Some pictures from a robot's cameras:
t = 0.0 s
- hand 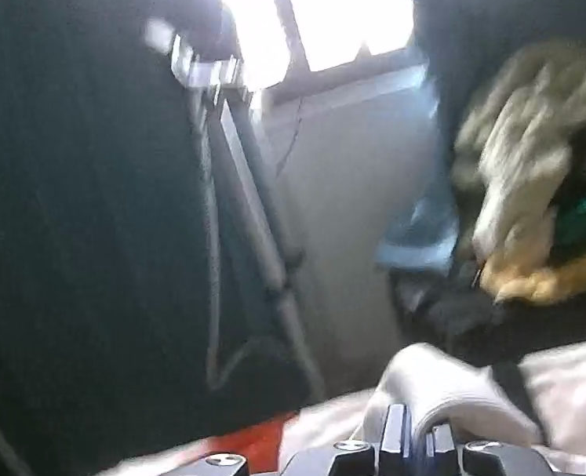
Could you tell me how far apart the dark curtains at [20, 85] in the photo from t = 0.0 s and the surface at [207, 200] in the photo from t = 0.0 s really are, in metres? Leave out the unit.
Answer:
0.64
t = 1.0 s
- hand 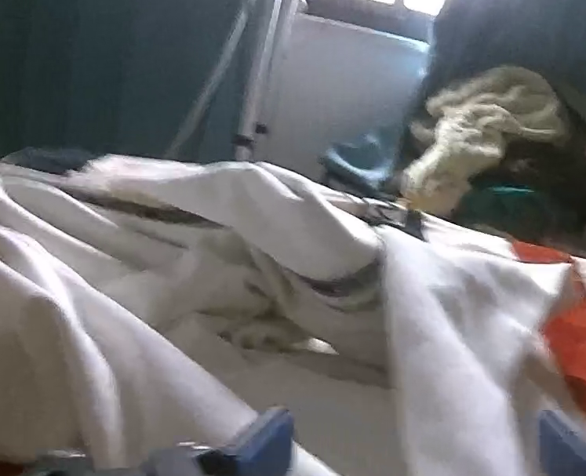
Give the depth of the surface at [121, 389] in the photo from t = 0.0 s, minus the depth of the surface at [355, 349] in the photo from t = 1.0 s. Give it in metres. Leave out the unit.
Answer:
1.20
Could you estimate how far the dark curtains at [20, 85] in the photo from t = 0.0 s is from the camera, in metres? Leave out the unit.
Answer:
1.46
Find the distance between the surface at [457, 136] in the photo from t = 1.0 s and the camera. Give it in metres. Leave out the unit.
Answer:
1.41
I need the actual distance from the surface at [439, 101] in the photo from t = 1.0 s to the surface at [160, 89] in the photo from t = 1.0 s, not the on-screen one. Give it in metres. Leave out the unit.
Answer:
0.82
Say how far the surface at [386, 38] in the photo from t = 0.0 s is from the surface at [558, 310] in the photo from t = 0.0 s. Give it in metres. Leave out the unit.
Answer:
0.92
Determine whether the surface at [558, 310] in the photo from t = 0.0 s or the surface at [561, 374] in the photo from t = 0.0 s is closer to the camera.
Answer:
surface at [561, 374] in the photo from t = 0.0 s
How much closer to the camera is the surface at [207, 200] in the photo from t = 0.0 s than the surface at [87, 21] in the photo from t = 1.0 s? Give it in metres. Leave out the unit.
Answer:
0.22
